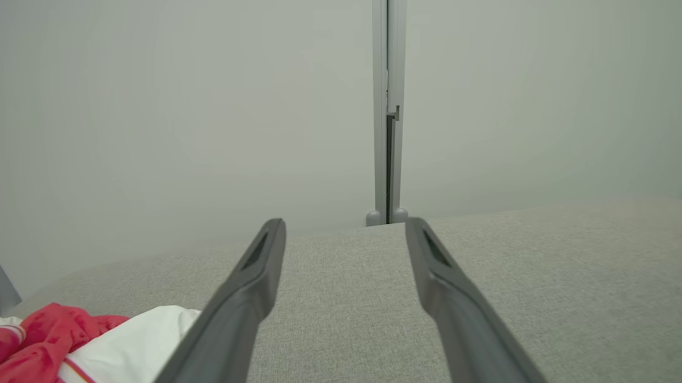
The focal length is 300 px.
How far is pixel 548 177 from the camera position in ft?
2.614

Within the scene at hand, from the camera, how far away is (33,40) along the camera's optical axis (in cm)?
55.5

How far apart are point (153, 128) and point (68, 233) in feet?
1.103

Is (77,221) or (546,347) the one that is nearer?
(546,347)

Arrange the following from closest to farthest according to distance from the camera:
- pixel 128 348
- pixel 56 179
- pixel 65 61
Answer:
pixel 128 348 → pixel 65 61 → pixel 56 179

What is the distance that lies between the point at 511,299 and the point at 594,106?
0.741 metres

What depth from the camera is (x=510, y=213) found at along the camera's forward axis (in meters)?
0.472

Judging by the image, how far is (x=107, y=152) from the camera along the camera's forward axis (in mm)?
645

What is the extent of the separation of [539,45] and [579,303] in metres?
0.642

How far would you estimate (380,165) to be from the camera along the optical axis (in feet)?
2.425

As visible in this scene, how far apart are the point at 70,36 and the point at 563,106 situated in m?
1.068

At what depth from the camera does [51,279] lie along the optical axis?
0.728 m

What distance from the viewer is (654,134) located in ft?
2.563

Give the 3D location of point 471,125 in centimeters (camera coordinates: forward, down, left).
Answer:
(72.2, -16.0, -31.6)

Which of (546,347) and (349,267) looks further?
(349,267)

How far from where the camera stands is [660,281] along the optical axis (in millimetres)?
276

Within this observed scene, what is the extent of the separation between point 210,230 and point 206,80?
343mm

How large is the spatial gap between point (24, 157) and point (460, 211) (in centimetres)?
100.3

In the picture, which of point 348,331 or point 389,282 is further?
point 389,282

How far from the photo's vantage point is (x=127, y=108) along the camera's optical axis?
2.035 ft

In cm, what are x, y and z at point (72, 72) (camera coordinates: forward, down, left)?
(58.4, -22.7, 51.1)

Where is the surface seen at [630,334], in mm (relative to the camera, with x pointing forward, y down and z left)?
(223, 118, -238)

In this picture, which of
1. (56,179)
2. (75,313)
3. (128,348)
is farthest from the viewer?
(56,179)
